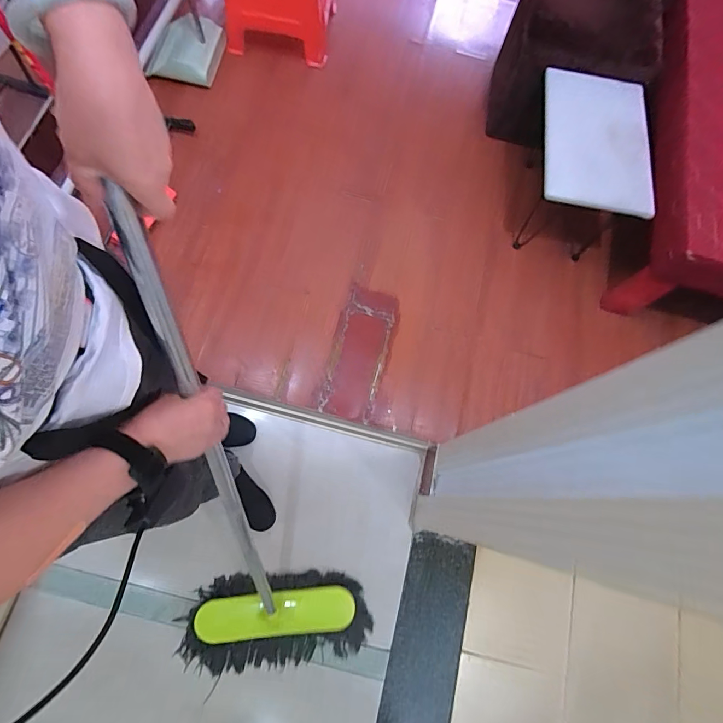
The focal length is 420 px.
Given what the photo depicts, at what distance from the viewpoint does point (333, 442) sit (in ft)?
3.95

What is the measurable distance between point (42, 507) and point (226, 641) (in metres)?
0.86

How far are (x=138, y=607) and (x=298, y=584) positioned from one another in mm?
388

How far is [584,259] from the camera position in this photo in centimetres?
143.6

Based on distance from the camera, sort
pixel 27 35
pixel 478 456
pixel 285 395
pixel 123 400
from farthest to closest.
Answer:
pixel 285 395 → pixel 478 456 → pixel 123 400 → pixel 27 35

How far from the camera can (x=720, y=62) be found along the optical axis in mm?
1295

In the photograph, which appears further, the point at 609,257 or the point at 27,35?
the point at 609,257

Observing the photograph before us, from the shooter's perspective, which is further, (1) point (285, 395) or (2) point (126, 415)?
(1) point (285, 395)

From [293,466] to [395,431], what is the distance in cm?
30.9

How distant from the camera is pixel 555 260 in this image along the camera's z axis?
144.3 cm

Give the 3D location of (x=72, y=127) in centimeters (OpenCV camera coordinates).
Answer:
(-18.6, -15.1, 26.9)

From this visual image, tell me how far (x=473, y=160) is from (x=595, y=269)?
64.1 centimetres

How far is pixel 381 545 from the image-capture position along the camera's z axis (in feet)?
3.65

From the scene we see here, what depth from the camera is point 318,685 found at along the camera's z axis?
101.2cm

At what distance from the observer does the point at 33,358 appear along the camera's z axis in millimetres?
257

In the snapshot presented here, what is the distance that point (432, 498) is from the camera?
1058mm

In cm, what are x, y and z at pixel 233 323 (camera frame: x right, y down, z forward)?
(-46.1, -13.7, 150.6)

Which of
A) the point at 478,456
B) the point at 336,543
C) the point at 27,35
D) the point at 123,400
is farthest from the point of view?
the point at 336,543

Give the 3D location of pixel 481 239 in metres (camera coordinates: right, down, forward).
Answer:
(0.427, -0.433, 1.483)

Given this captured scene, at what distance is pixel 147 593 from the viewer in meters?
1.03

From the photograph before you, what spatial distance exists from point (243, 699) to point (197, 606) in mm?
249

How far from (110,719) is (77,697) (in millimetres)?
96

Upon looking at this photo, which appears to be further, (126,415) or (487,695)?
(487,695)
